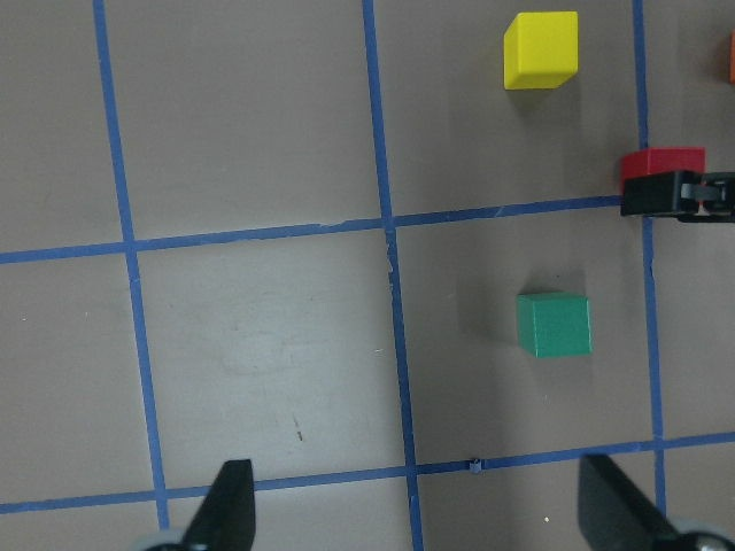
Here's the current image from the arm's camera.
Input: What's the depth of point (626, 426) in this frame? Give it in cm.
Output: 50.9
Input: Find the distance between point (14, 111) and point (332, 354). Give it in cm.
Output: 36.0
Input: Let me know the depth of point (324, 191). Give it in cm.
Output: 48.6
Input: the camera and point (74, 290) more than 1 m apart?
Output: Nope.
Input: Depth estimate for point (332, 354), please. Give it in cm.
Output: 49.9
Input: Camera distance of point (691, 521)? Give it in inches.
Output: 20.4
